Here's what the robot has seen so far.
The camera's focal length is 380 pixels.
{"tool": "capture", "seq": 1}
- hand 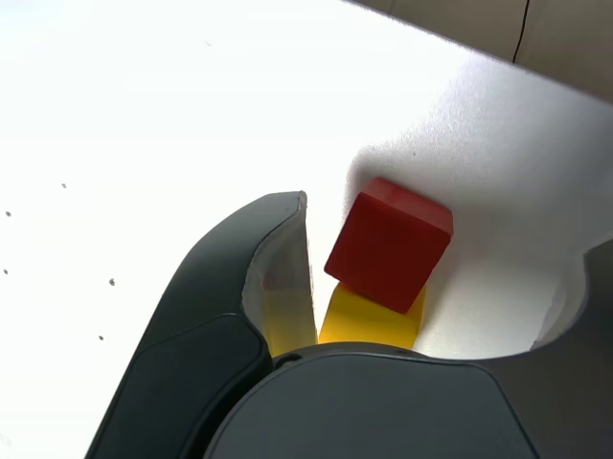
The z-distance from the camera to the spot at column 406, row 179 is 0.179 m.
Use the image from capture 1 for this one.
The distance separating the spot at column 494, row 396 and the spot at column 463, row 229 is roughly 0.133 m.
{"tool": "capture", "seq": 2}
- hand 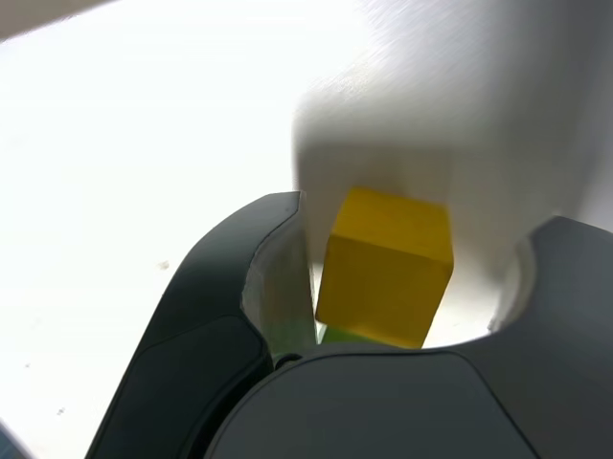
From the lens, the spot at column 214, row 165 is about 0.167 m away.
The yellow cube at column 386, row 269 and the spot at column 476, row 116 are 0.063 m apart.
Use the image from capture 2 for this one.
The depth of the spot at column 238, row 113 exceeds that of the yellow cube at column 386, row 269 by 0.038 m.
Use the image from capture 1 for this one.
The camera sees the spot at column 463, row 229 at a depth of 0.176 m.
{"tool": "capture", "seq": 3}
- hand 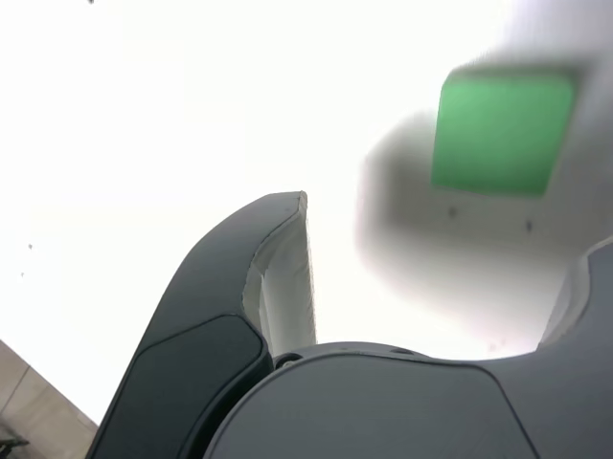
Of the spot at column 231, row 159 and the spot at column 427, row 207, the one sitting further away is the spot at column 231, row 159.
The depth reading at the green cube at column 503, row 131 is 0.163 m.
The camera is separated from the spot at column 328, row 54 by 0.176 m.
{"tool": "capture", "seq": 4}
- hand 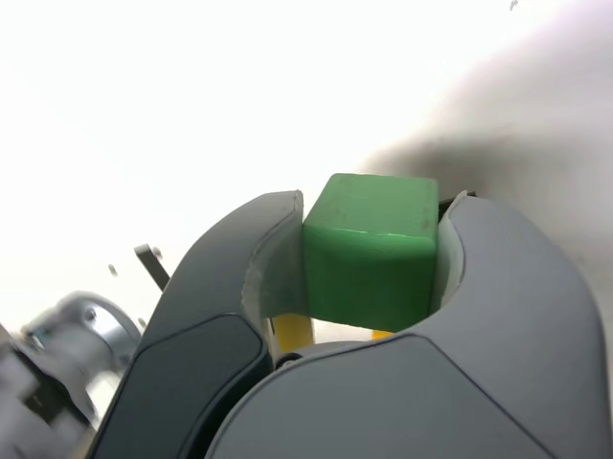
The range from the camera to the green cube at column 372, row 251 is 0.107 m.
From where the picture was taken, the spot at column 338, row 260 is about 0.111 m away.
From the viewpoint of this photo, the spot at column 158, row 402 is 0.061 m away.
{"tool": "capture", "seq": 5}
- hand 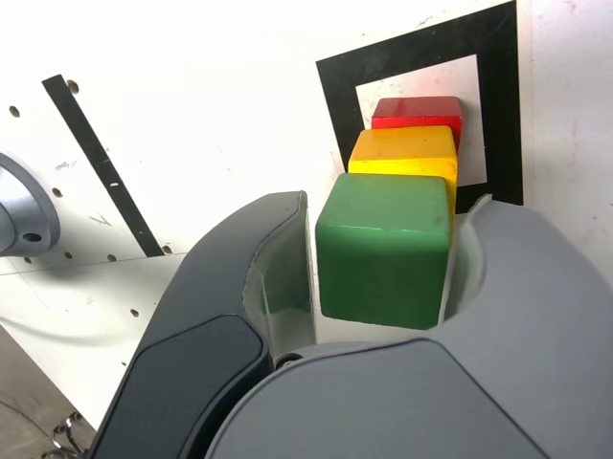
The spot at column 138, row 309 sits 0.364 m from the camera.
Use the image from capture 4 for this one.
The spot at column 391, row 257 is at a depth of 0.106 m.
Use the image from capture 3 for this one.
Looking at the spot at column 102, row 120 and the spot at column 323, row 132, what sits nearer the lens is the spot at column 323, row 132.
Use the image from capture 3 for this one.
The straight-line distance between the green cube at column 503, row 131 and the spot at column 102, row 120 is 0.243 m.
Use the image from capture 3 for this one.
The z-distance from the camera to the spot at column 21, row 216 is 0.350 m.
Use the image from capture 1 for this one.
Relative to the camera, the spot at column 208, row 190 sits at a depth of 0.221 m.
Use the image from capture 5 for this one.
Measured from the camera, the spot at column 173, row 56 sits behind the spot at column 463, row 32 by 0.044 m.
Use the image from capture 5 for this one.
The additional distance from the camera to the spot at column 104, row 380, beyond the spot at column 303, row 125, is 0.237 m.
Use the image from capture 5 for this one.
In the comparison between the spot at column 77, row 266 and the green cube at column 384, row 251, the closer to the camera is the green cube at column 384, row 251.
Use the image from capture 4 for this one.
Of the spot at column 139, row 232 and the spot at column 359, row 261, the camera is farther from the spot at column 139, row 232.
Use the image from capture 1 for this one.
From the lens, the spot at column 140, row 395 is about 0.062 m away.
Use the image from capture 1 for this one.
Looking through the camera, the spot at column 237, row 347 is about 0.067 m away.
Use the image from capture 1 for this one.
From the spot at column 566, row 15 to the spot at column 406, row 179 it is 0.754 m.
